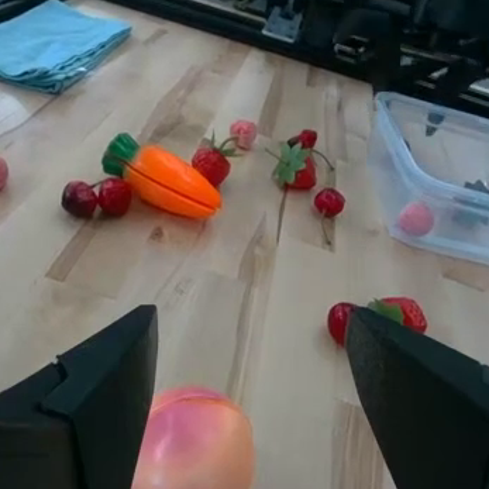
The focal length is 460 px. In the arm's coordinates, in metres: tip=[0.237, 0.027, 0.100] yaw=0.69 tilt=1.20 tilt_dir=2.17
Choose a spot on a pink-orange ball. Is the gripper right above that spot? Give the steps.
Pink-orange ball: pixel (190, 437)
Spot straight below the gripper: (182, 487)
Offset right in the picture ≈ 0.001 m
Offset up in the picture ≈ 0.017 m
Picture right, in the arm's axes = (cos(yaw), sin(yaw)) = (cos(0.69), sin(0.69)) = (0.771, 0.637)
Picture up, in the arm's axes = (-sin(yaw), cos(yaw)) = (-0.637, 0.771)
Move = offset right × picture right + offset up × picture up = 0.001 × (0.771, 0.637) + 0.017 × (-0.637, 0.771) = (-0.010, 0.014) m
Goal = tip + move = (0.237, 0.027) + (-0.010, 0.014) = (0.227, 0.041) m
Distance to move = √((-0.010)² + 0.014²) = 0.017 m
Lined up (within 0.02 m)? 0.017 < 0.02, so yes
